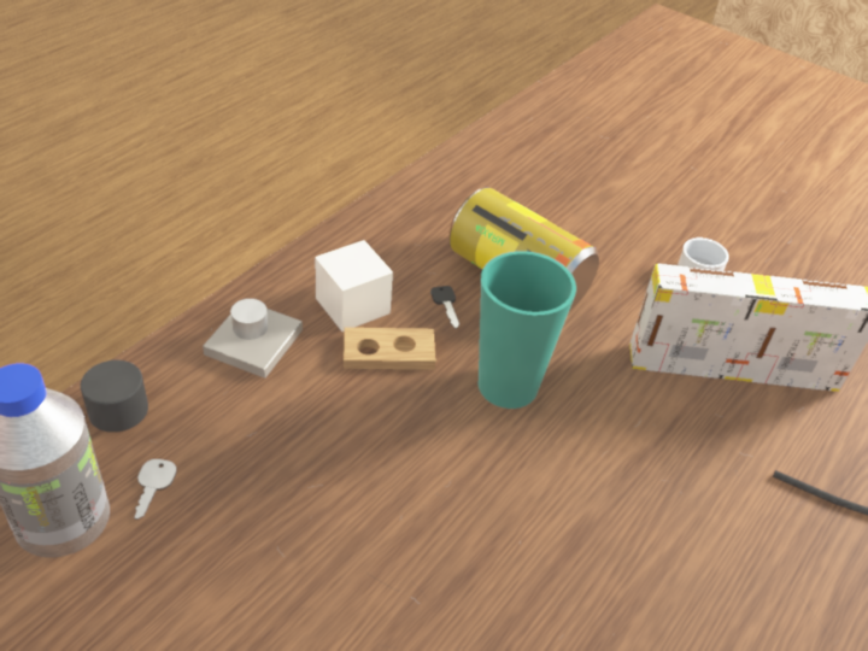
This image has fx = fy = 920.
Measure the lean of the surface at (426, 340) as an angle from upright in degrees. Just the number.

90

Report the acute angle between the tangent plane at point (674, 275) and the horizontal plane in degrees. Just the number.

0

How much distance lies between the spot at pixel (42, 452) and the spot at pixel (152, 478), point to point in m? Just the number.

0.119

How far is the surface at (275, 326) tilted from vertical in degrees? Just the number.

90

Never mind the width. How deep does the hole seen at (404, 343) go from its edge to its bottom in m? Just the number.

0.008

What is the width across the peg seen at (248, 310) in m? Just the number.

0.028

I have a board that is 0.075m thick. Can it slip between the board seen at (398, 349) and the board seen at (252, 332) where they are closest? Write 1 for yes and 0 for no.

0

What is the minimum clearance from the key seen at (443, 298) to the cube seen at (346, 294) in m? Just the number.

0.041

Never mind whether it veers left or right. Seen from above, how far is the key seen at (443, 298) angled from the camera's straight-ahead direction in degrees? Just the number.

19

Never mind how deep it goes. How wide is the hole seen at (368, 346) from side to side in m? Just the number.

0.019

